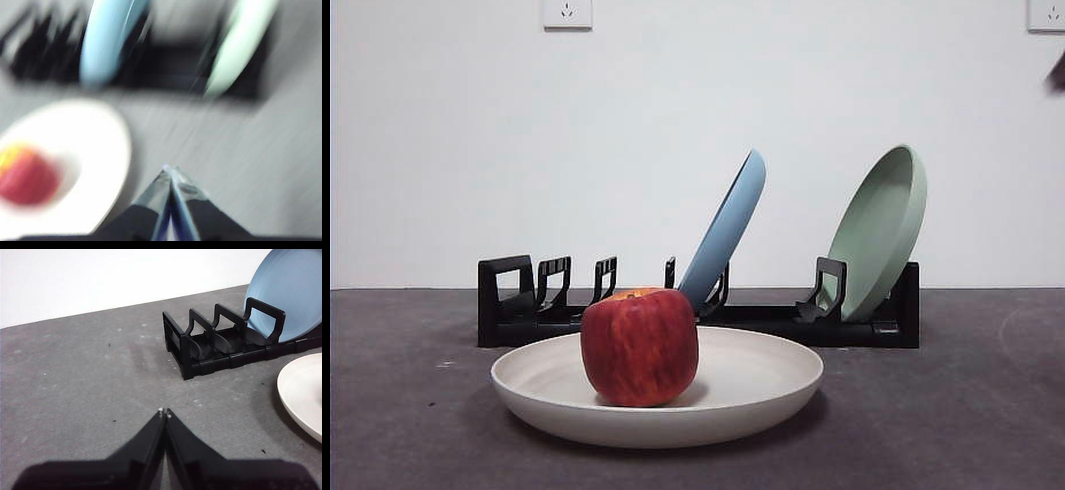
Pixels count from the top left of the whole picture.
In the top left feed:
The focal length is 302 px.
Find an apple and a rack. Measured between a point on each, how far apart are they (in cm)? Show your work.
Apple: at (22, 174), depth ≈ 30.7 cm
Rack: at (166, 66), depth ≈ 46.7 cm
Offset in the image plane ≈ 19.8 cm
Depth offset = 46.7 - 30.7 = 16.0 cm
Total distance = √(offset in the image plane² + depth offset²) = √(19.8² + 16.0²) = 25.5 cm
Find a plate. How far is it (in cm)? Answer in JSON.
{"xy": [96, 153], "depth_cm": 37.5}
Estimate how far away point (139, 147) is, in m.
0.382
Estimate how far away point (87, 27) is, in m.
0.323
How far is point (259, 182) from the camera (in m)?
0.320
